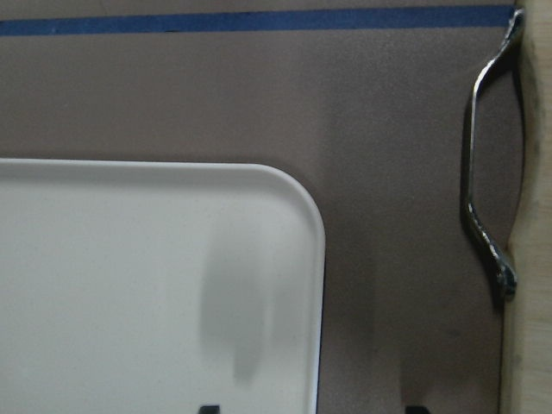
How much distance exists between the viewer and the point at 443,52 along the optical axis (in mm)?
175

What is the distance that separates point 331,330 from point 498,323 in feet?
0.22

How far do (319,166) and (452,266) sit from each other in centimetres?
7.1

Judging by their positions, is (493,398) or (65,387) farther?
(65,387)

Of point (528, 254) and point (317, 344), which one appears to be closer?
point (528, 254)

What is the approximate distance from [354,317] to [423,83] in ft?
0.35

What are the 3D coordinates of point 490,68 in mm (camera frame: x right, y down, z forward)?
(90, -58, 167)

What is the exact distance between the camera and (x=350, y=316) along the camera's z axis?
172mm

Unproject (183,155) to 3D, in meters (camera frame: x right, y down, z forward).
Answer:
(-0.047, -0.025, 0.199)

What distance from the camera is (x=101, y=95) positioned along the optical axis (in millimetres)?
214

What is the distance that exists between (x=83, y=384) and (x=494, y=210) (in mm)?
207

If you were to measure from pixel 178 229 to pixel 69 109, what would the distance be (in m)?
0.10

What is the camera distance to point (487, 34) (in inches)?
6.73

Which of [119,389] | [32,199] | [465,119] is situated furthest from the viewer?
[32,199]

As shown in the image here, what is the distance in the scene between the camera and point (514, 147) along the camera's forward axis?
0.537ft

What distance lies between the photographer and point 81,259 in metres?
0.20

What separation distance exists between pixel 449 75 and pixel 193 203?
13.0 centimetres

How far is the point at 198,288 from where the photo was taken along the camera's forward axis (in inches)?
7.43

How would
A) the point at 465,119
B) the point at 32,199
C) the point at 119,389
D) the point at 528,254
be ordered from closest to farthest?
the point at 528,254 → the point at 465,119 → the point at 119,389 → the point at 32,199

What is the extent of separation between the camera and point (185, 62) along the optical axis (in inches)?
8.04

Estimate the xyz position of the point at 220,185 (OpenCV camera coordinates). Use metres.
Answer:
(-0.027, -0.010, 0.192)

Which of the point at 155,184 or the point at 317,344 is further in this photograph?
the point at 155,184

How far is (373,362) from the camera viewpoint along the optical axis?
168 millimetres
